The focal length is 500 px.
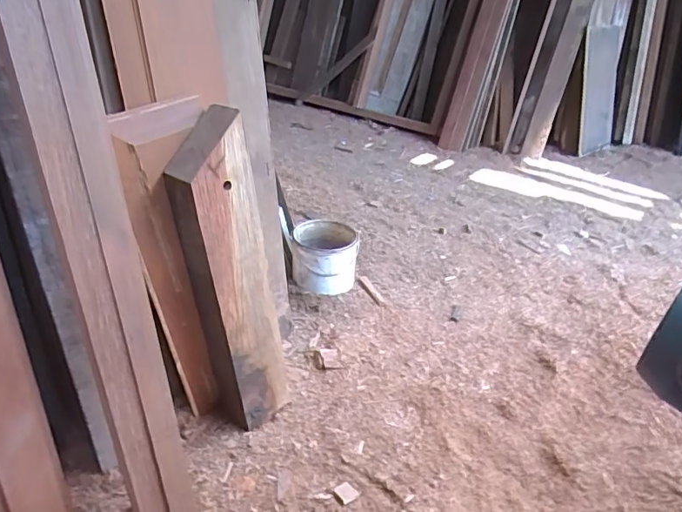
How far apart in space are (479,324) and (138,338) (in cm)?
98.7

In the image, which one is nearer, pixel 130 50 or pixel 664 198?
pixel 130 50

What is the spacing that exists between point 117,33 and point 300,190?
1.50m

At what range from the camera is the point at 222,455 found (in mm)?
913

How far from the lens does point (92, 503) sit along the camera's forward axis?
818 millimetres

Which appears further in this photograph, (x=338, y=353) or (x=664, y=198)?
(x=664, y=198)

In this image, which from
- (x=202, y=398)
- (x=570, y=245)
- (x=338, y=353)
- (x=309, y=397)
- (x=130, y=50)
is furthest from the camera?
(x=570, y=245)

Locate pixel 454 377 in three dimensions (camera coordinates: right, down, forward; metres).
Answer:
(0.264, 0.282, 1.168)

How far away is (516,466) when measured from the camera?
96.6cm

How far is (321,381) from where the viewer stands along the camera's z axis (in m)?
1.11

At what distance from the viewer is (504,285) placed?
1568 millimetres

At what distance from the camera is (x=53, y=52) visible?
47.8 centimetres

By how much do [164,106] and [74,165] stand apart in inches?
10.12

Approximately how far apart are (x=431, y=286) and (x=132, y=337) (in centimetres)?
106.4

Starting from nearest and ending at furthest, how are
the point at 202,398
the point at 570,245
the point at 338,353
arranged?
the point at 202,398 < the point at 338,353 < the point at 570,245

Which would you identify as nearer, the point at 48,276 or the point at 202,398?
the point at 48,276

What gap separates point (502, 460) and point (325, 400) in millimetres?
368

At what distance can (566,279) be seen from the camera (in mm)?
1618

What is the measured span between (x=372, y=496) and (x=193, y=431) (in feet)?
1.19

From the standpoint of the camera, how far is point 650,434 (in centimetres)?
97.9

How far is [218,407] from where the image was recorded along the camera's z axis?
0.97 meters

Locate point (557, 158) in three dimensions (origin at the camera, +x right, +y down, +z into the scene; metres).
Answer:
(1.142, -0.518, 2.671)

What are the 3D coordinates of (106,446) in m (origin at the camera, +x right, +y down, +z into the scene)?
(-0.397, 0.321, 0.830)
